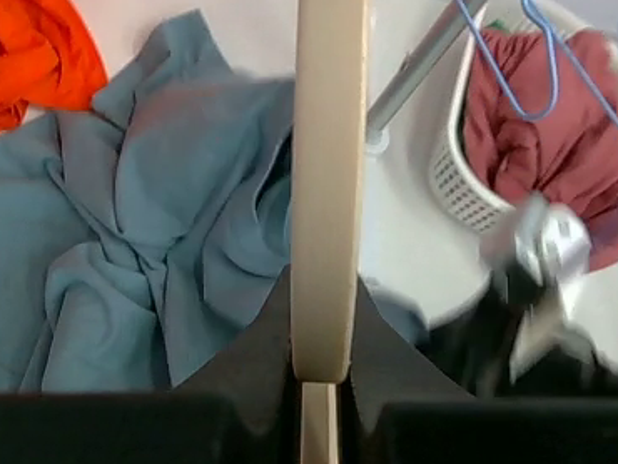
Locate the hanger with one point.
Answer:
[331, 90]

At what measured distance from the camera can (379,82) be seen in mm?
768

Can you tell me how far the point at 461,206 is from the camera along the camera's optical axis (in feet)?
2.267

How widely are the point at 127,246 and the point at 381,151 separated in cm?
28.7

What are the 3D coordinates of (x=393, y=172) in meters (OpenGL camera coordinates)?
(0.094, 0.066, -0.718)

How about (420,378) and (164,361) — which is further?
(164,361)

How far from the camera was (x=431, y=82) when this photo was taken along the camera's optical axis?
0.801 m

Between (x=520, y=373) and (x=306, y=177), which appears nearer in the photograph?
(x=306, y=177)

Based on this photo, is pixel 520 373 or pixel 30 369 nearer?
pixel 520 373

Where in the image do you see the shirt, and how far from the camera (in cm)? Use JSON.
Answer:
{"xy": [107, 259], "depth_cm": 53.7}

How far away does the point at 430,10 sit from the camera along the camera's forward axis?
0.864 meters

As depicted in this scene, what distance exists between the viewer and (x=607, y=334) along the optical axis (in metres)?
0.744

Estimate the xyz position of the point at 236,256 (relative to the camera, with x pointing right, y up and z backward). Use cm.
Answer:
(-6.2, -2.0, -56.5)

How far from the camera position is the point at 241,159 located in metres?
0.575

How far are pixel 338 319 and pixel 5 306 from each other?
498mm

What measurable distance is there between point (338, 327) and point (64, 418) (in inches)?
1.87

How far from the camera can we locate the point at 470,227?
2.378ft

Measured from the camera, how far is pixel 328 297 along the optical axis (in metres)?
0.077

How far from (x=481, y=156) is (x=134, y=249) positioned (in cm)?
37.4
